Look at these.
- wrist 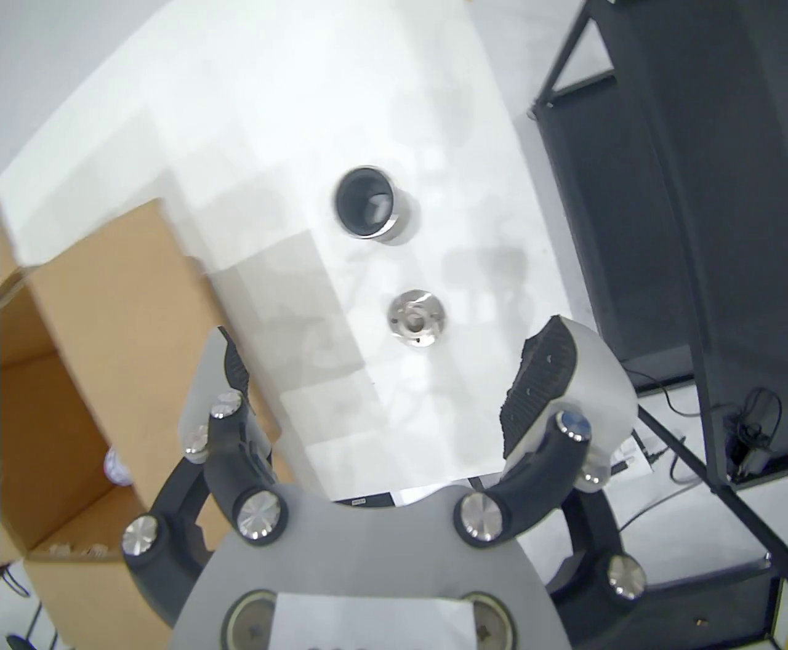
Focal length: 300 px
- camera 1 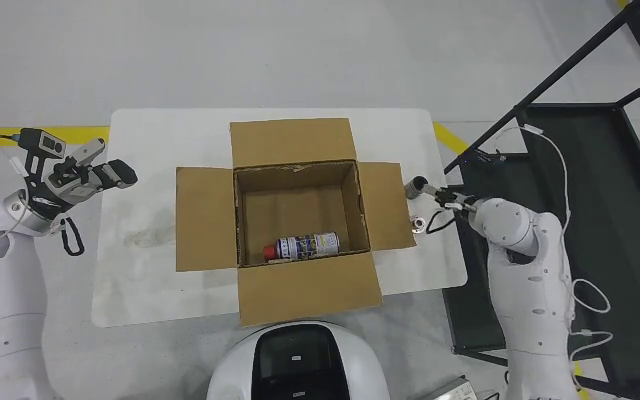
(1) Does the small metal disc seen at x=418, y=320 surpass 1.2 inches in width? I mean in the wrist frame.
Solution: yes
